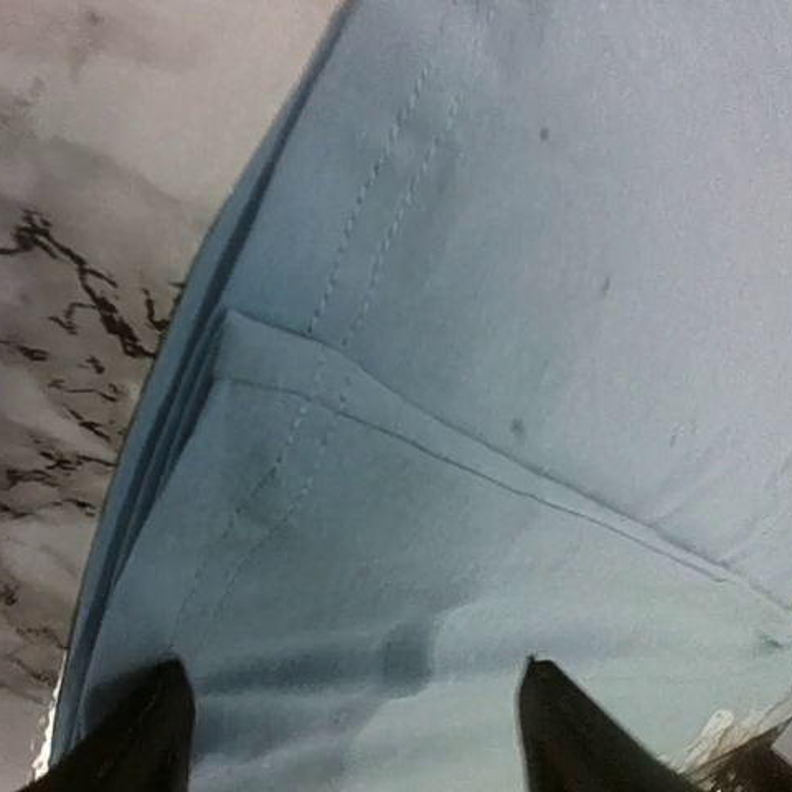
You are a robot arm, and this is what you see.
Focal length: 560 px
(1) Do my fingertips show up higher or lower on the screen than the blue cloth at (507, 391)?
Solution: lower
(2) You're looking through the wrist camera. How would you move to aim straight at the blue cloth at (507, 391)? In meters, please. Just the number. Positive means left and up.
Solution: (-0.029, 0.046)
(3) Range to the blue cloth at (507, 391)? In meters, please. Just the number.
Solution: 0.105
